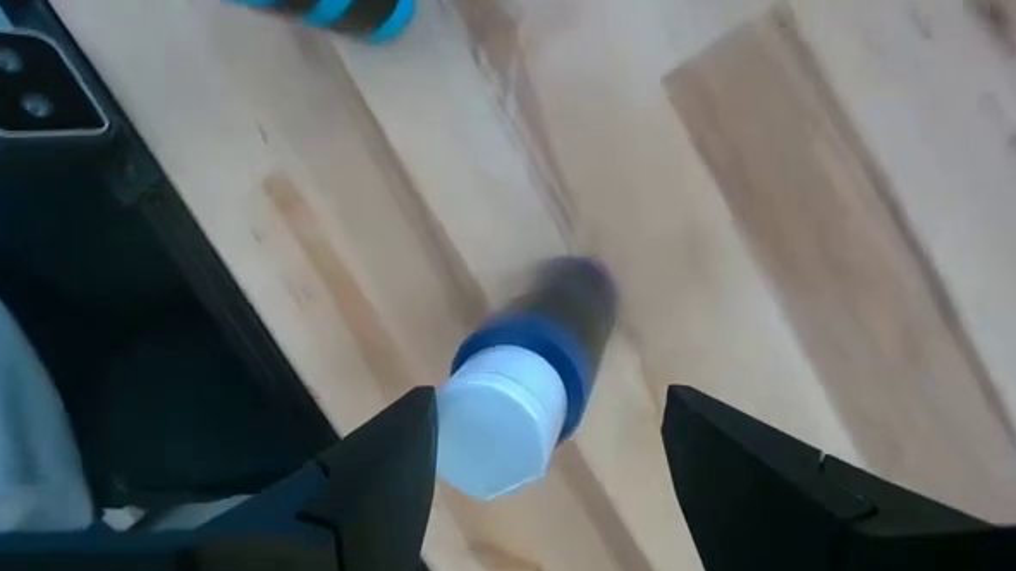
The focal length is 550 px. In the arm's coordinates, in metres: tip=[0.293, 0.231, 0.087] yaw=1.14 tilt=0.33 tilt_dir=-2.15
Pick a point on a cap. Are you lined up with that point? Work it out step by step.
Cap: pixel (499, 418)
Spot straight below the gripper: (563, 394)
Offset right in the picture ≈ -0.010 m
Offset up in the picture ≈ -0.001 m
Picture right, in the arm's axes = (cos(yaw), sin(yaw)) = (cos(1.14), sin(1.14)) = (0.418, 0.909)
Picture up, in the arm's axes = (-sin(yaw), cos(yaw)) = (-0.909, 0.418)
Move = offset right · picture right + offset up · picture up = -0.010 · (0.418, 0.909) + (-0.001) · (-0.909, 0.418) = (-0.003, -0.010) m
New position = tip + move = (0.293, 0.231) + (-0.003, -0.010) = (0.290, 0.221) m
Distance to move = √((-0.003)² + (-0.010)²) = 0.010 m
Lined up (within 0.02 m)? 0.010 < 0.02, so yes
